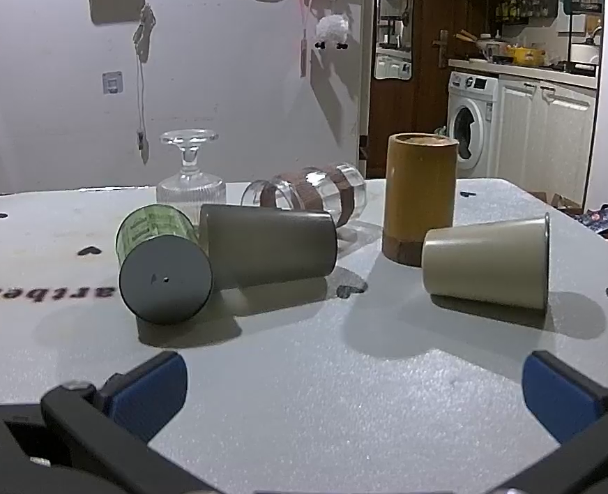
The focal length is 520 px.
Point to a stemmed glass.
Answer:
[190, 172]

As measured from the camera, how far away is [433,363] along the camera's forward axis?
0.333m

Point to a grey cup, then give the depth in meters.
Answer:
[272,249], 0.413 meters

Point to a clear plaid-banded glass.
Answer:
(310, 193)

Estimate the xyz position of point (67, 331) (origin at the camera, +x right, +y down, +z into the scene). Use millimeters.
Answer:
(-182, 65, 364)

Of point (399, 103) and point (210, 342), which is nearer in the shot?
point (210, 342)

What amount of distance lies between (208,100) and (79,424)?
124.9cm

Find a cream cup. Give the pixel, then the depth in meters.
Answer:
(488, 263), 0.373 meters

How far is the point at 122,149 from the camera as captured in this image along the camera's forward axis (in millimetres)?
1261

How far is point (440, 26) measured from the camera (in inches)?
120.73

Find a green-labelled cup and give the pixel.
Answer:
(164, 263)

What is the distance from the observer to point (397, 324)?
0.382 metres

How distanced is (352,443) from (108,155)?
118.0cm

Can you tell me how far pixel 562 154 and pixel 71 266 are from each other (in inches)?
79.57

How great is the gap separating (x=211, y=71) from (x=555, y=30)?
7.326ft

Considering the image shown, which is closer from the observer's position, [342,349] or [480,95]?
[342,349]

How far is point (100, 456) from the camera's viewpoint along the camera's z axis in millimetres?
68

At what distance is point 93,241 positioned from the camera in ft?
1.754

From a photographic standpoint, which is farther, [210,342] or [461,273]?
[461,273]

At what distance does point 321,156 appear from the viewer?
1.325 metres

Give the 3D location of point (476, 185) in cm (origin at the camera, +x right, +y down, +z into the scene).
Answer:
(26.2, -9.4, 75.6)

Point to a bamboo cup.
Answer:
(418, 197)

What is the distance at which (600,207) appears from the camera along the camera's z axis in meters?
1.723
